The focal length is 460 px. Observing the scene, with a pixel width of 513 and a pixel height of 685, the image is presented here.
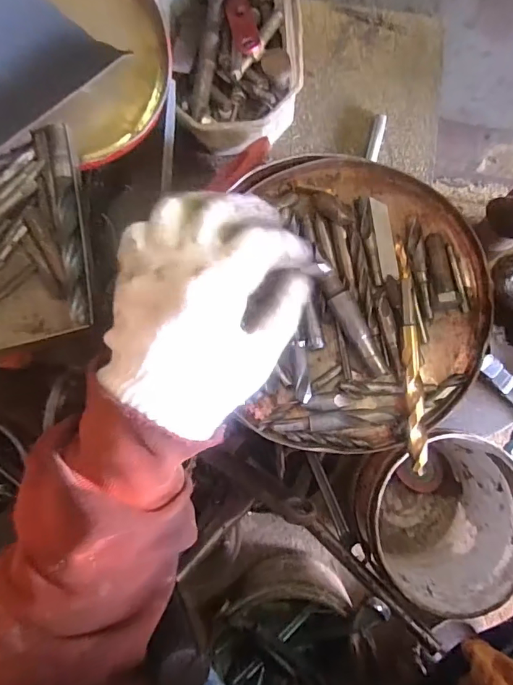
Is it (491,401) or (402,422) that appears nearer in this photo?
(402,422)

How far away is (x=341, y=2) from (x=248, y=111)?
0.145 m

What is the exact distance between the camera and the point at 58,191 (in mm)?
334

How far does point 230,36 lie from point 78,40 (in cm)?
12.9

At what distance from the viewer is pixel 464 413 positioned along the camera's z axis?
1.990 feet

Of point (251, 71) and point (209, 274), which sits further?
point (251, 71)

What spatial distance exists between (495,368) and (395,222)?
0.357m

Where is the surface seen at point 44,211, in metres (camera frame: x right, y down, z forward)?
(-0.142, -0.093, 0.338)

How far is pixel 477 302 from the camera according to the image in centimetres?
29.4

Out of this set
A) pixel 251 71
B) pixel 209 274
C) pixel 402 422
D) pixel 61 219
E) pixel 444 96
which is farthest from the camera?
pixel 444 96

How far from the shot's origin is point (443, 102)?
536 mm

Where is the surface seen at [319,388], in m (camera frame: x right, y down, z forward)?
(0.047, 0.030, 0.310)

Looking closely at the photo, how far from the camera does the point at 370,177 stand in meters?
0.326

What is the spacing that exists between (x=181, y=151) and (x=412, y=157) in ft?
0.711

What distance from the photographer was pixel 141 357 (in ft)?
0.824

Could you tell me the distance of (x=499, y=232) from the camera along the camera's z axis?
28.8 centimetres

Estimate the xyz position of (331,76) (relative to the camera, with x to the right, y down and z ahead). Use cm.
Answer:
(7.7, -25.7, 42.7)

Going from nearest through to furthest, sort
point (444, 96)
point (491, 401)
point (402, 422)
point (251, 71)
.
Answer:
1. point (402, 422)
2. point (251, 71)
3. point (444, 96)
4. point (491, 401)

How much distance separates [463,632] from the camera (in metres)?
0.593

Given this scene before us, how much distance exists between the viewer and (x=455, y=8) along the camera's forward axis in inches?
16.07

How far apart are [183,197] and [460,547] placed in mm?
591

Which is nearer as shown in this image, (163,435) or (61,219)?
(163,435)

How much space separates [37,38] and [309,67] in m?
0.228
